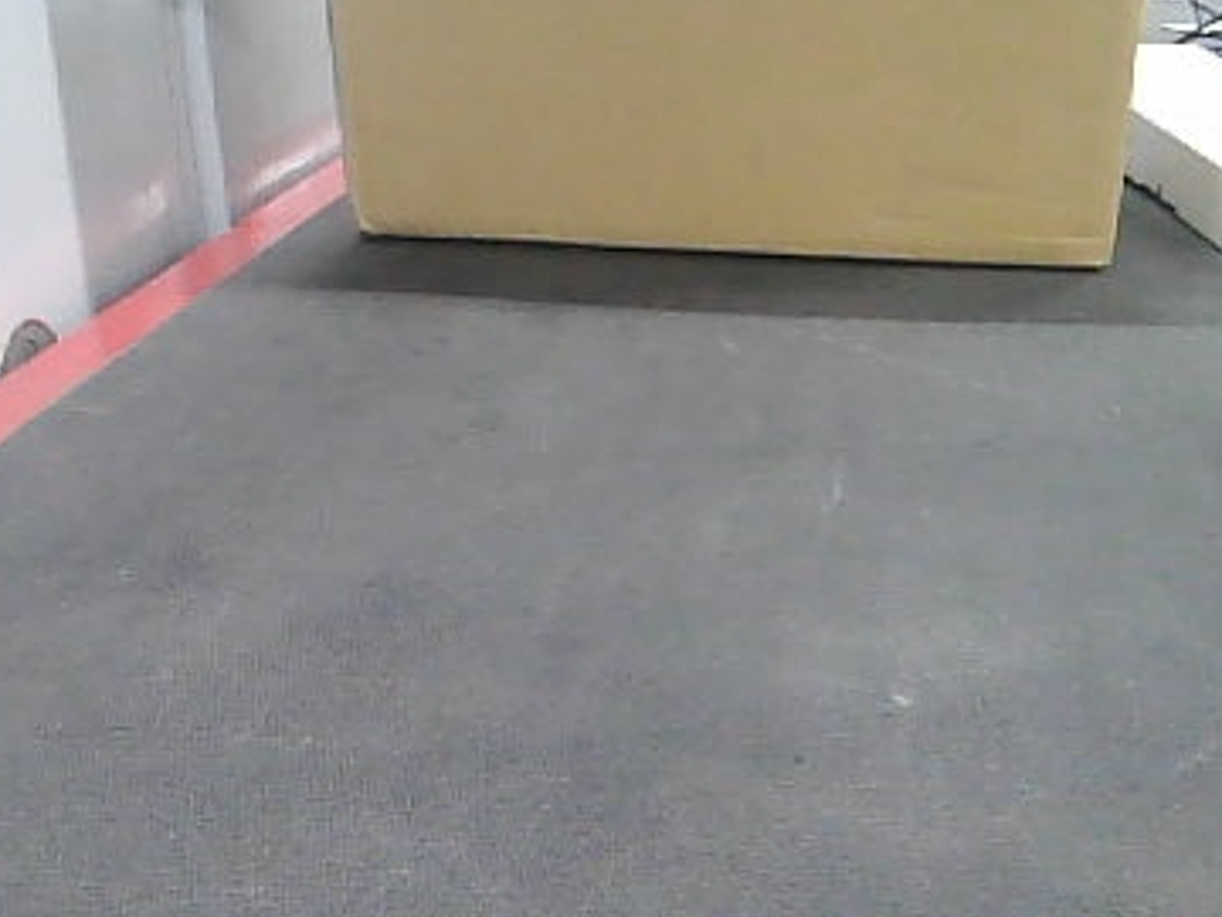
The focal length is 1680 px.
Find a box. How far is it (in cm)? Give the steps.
Position in the image: (860, 96)
Edges: (341, 101), (1128, 101)
Apparent size = 1128 - 341 = 787 px
Physical size ≈ 45.0 cm
Depth = focal length * physical size / apparent size = 1680 * 45.0 / 787 = 96.1 cm
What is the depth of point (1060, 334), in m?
0.87
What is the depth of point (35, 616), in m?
0.56
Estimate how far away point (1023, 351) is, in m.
0.85
